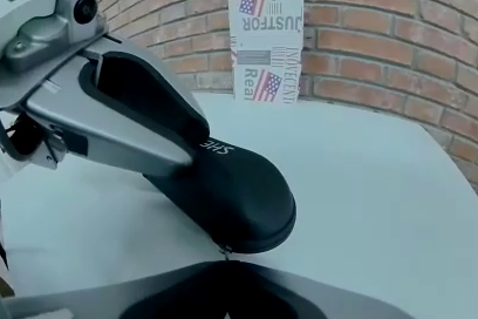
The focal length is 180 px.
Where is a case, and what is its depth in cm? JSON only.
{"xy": [237, 194], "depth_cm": 10.0}
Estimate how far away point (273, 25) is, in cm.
31.8
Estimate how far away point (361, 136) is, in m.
0.267
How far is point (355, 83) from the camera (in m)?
0.353
